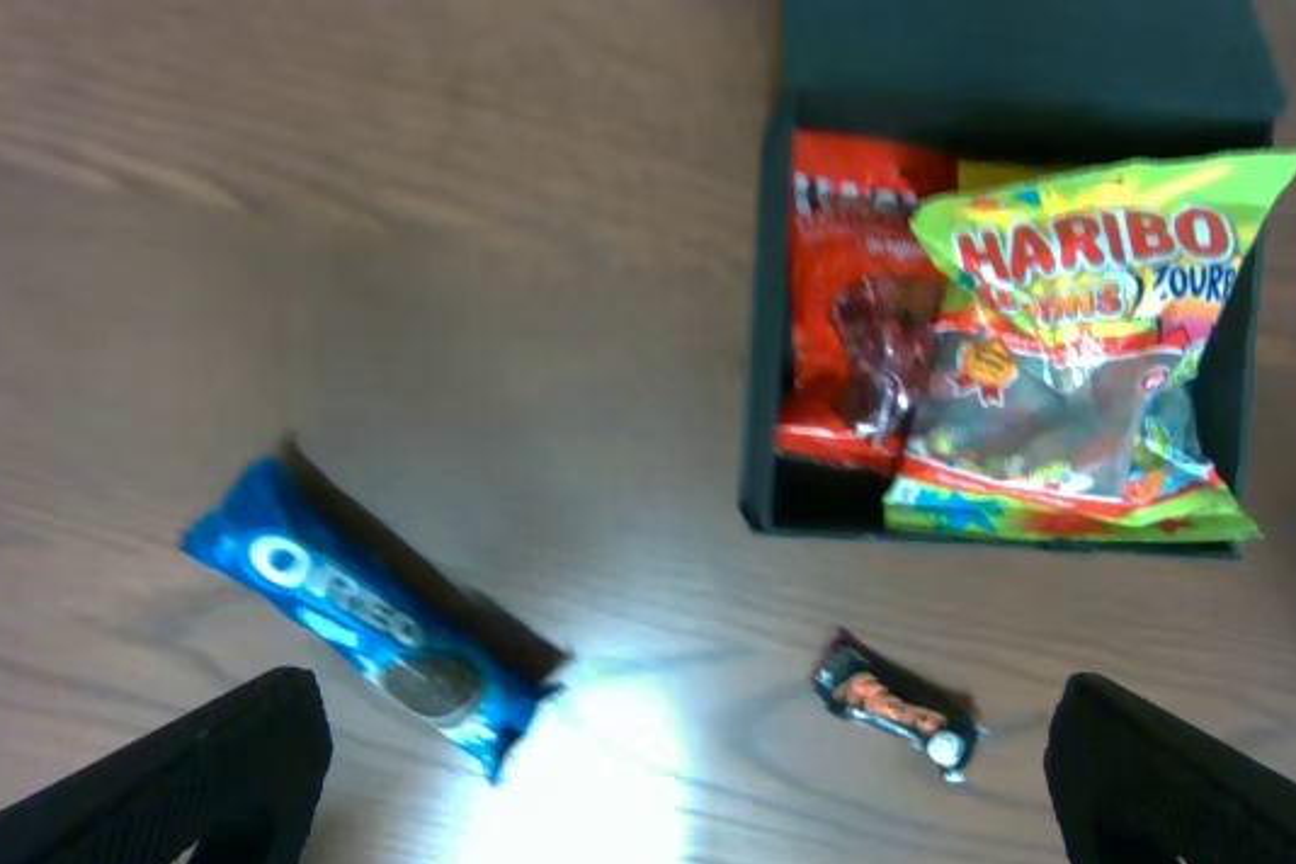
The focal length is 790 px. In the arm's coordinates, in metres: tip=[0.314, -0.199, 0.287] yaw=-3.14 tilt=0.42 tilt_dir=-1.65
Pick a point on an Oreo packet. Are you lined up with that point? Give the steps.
Oreo packet: at (268, 537)
Spot straight below the gripper: (657, 481)
Error right in the image ≈ -0.178 m
Error up in the image ≈ -0.024 m
Image right, in the arm's axes = (cos(yaw), sin(yaw)) = (cos(-3.14), sin(-3.14)) = (-1.000, -0.002)
Image up, in the arm's axes = (-sin(yaw), cos(yaw)) = (0.002, -1.000)
Move = error right × image right + error up × image up = -0.178 × (-1.000, -0.002) + (-0.024) × (0.002, -1.000) = (0.178, 0.024) m
New position = tip + move = (0.314, -0.199) + (0.178, 0.024) = (0.492, -0.175) m
Distance to move = √(0.178² + 0.024²) = 0.180 m
Lined up (within 0.02 m)? 0.180 ≥ 0.02, so no
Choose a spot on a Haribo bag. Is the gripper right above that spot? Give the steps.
Haribo bag: at (1093, 256)
Spot straight below the gripper: (657, 481)
Error right in the image ≈ 0.169 m
Error up in the image ≈ 0.099 m
Image right, in the arm's axes = (cos(yaw), sin(yaw)) = (cos(-3.14), sin(-3.14)) = (-1.000, -0.002)
Image up, in the arm's axes = (-sin(yaw), cos(yaw)) = (0.002, -1.000)
Move = error right × image right + error up × image up = 0.169 × (-1.000, -0.002) + 0.099 × (0.002, -1.000) = (-0.169, -0.099) m
New position = tip + move = (0.314, -0.199) + (-0.169, -0.099) = (0.145, -0.298) m
Distance to move = √((-0.169)² + (-0.099)²) = 0.196 m
Lined up (within 0.02 m)? 0.196 ≥ 0.02, so no
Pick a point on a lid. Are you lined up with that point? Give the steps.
Lid: at (1168, 57)
Spot straight below the gripper: (657, 481)
Error right in the image ≈ 0.207 m
Error up in the image ≈ 0.183 m
Image right, in the arm's axes = (cos(yaw), sin(yaw)) = (cos(-3.14), sin(-3.14)) = (-1.000, -0.002)
Image up, in the arm's axes = (-sin(yaw), cos(yaw)) = (0.002, -1.000)
Move = error right × image right + error up × image up = 0.207 × (-1.000, -0.002) + 0.183 × (0.002, -1.000) = (-0.207, -0.183) m
New position = tip + move = (0.314, -0.199) + (-0.207, -0.183) = (0.107, -0.382) m
Distance to move = √((-0.207)² + (-0.183)²) = 0.276 m
Lined up (within 0.02 m)? 0.276 ≥ 0.02, so no
